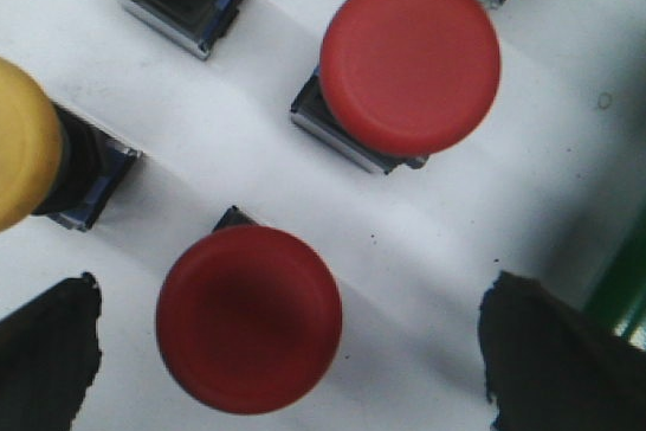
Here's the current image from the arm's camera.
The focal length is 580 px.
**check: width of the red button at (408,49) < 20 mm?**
No

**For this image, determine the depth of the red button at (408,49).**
About 120 mm

